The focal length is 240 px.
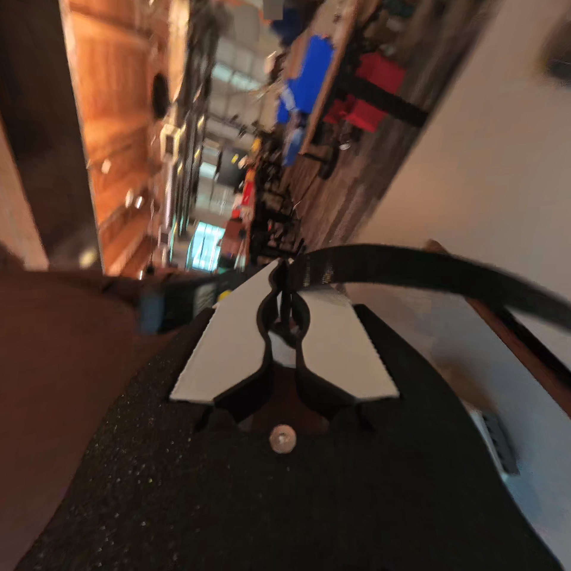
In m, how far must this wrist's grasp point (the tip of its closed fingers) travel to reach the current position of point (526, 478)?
0.237

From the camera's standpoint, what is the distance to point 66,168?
2267 mm

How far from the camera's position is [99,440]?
0.056 m

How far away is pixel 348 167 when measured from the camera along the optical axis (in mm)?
2387

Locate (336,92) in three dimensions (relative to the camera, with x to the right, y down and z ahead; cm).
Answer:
(25.9, -98.5, 122.6)

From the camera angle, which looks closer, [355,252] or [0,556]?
[355,252]

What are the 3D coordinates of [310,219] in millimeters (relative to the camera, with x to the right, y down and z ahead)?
(326, -870, 3178)

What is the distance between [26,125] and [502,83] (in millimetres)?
3220

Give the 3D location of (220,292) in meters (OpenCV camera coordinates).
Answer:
(-0.071, 0.008, 0.262)

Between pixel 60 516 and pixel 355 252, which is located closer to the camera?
pixel 60 516

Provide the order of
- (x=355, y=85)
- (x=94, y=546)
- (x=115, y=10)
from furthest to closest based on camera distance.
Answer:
(x=115, y=10) → (x=355, y=85) → (x=94, y=546)

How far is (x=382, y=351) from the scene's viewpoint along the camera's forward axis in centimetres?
7.7

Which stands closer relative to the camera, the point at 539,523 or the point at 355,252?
the point at 355,252

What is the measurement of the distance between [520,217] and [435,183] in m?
0.128

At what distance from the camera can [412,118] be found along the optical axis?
1.334 m

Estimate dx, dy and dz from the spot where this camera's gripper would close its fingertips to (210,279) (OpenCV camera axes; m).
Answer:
(-0.080, 0.008, 0.103)

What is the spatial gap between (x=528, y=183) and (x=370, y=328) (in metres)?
0.252

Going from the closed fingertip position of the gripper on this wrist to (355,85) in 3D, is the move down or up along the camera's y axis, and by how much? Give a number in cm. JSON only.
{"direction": "up", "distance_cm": 101.2}

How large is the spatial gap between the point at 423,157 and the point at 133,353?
0.470 meters

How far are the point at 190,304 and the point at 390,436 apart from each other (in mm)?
208

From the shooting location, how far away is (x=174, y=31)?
463.2 centimetres

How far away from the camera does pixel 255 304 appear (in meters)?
0.097

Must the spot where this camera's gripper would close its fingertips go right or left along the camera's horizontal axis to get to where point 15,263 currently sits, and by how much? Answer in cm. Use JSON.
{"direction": "left", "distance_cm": 327.2}

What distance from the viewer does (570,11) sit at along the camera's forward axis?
0.212m

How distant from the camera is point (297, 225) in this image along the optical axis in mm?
3686

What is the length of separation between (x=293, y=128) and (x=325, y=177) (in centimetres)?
159.6

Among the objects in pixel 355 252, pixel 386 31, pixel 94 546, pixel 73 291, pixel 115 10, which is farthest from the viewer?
pixel 115 10
